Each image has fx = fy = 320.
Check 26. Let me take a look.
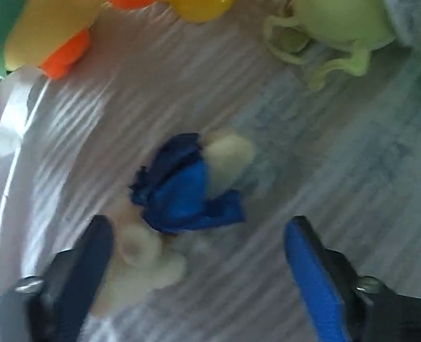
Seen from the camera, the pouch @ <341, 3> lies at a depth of 136 millimetres.
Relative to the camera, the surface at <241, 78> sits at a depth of 186 millimetres.
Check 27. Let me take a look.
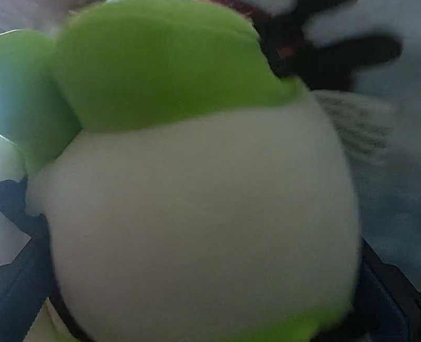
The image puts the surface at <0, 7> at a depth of 1064 millimetres.
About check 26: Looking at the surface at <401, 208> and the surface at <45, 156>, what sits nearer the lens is the surface at <401, 208>.
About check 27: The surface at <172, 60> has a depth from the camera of 78 millimetres.
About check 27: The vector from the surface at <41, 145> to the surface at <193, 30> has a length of 65 millimetres.
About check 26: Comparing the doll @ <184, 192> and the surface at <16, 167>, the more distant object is the surface at <16, 167>.
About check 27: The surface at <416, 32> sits 109 millimetres from the camera.
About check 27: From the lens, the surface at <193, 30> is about 77 millimetres away.
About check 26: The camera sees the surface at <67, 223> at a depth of 192 millimetres.
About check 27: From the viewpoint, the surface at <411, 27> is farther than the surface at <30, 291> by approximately 30 millimetres.
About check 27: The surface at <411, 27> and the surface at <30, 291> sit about 175 millimetres from each other.
